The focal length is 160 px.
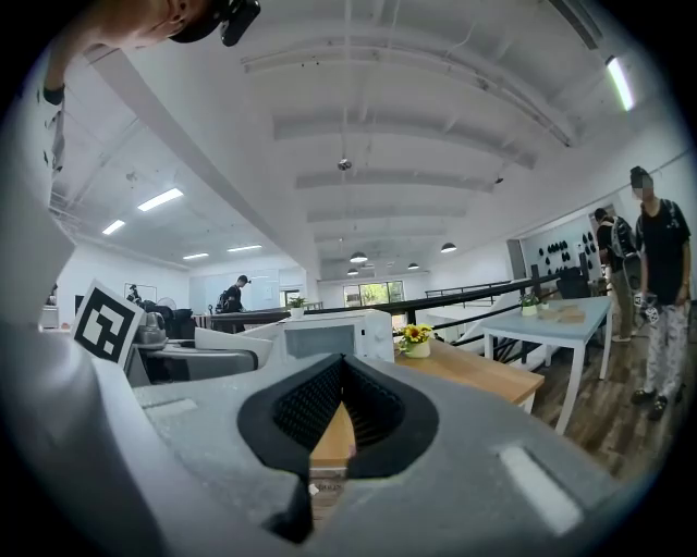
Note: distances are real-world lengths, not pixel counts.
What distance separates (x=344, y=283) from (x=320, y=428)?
6270 millimetres

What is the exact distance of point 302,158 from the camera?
260.0 cm

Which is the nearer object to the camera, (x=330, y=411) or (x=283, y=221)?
(x=330, y=411)

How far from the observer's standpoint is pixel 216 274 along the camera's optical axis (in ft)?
16.563

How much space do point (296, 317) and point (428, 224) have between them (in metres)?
5.763

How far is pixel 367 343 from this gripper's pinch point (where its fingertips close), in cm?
54.8

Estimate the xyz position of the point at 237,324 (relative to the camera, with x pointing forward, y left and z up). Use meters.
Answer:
(1.143, 0.846, -0.383)

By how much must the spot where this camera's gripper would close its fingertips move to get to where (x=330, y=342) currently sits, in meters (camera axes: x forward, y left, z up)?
(0.748, 0.073, -0.304)

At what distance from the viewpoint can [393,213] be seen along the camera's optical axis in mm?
4522

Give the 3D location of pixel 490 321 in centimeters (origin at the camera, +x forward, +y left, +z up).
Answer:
(109.9, -122.4, -38.1)

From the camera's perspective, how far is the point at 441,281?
5.806 metres

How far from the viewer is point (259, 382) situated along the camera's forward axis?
0.064 metres

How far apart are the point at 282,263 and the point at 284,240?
2841mm

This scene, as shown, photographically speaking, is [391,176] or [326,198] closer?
[391,176]

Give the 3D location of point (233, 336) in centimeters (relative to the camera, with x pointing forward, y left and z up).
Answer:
(15.1, 11.9, -6.5)

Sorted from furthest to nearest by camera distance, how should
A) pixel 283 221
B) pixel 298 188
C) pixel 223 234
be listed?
pixel 223 234
pixel 298 188
pixel 283 221

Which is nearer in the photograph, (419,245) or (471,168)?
(471,168)

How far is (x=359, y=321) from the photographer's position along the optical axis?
0.632 metres

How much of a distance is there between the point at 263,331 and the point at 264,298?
17.915ft

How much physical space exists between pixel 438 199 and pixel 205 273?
810.5 cm

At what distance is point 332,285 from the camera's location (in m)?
6.354

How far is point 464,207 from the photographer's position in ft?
14.593

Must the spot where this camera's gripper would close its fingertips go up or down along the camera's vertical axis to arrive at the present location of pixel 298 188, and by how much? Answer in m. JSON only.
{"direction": "up", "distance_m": 1.966}

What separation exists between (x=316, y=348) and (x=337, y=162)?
3279 mm

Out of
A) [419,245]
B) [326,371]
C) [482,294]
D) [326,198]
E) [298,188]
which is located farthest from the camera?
[419,245]

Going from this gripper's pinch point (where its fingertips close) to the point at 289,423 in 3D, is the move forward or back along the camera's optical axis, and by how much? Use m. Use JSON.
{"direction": "back", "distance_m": 0.050}

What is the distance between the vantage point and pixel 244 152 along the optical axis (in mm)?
1372
